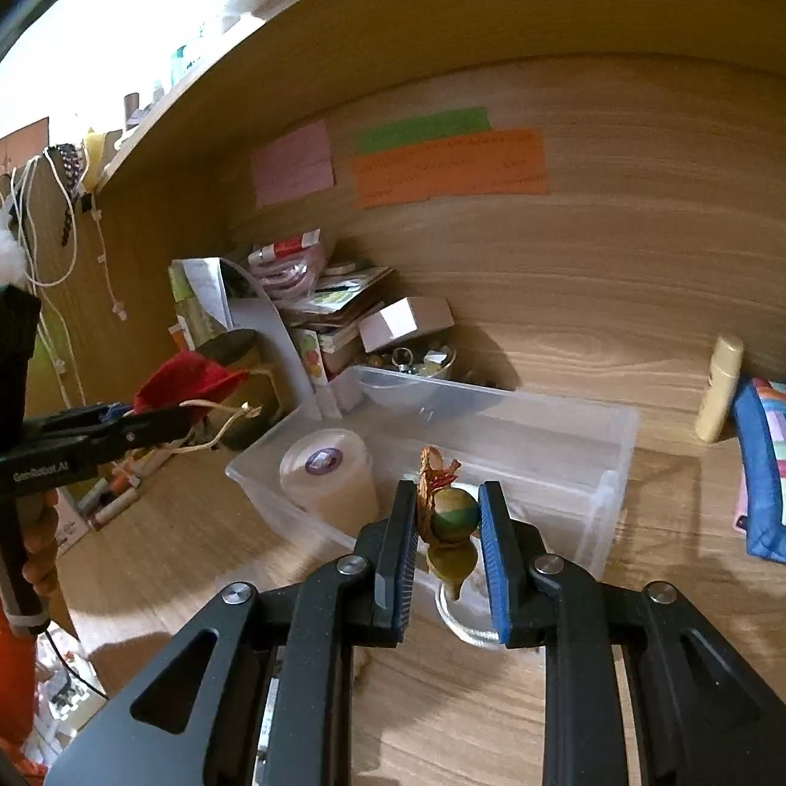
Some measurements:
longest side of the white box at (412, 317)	0.10 metres.
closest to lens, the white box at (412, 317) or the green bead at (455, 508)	The green bead.
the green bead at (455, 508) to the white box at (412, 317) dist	0.26 metres.
